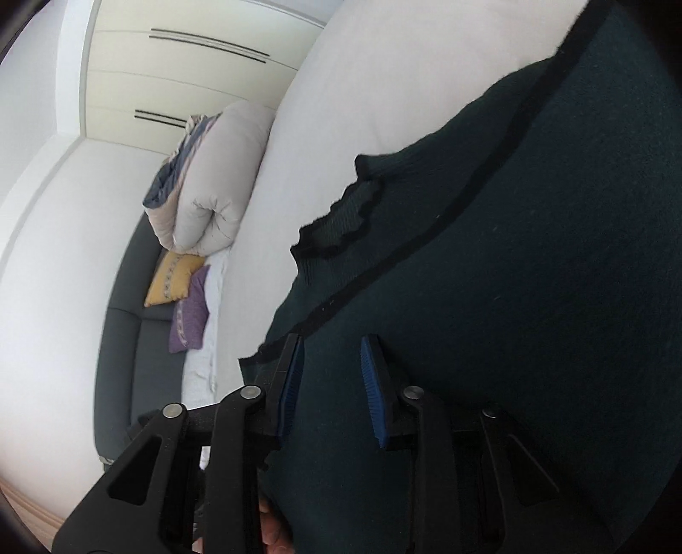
**Is a grey sofa visible? Yes or no?**
Yes.

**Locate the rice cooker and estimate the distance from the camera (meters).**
Not in the image.

**I want to know how far the spot at pixel (485, 424) is from the spot at pixel (359, 115). (Unit: meters) A rough figure will do. Number only.**
0.35

